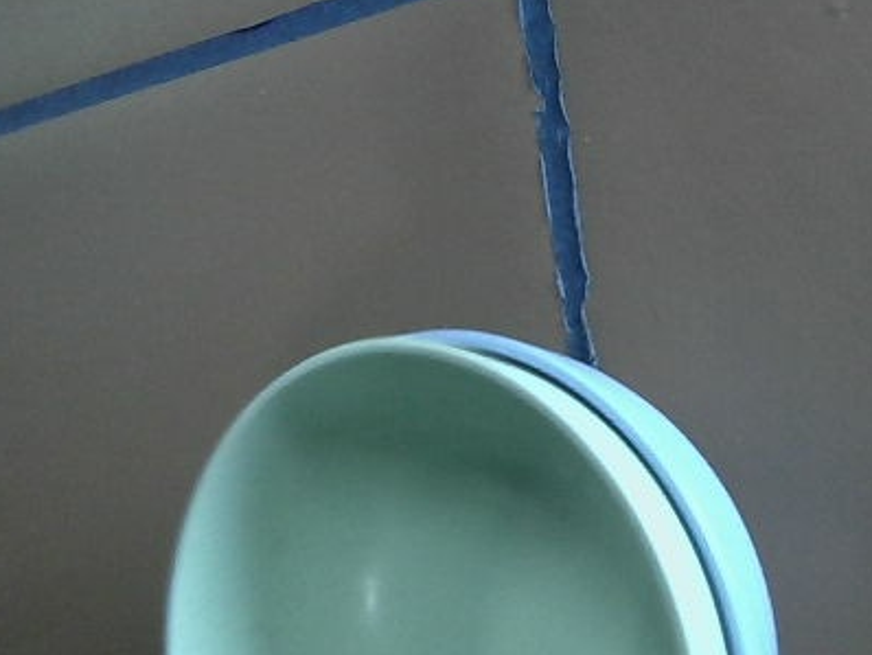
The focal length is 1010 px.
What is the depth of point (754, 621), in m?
0.24
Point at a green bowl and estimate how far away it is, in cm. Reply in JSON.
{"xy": [434, 570], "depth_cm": 25.4}
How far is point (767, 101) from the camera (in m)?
0.26
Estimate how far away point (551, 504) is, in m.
0.25
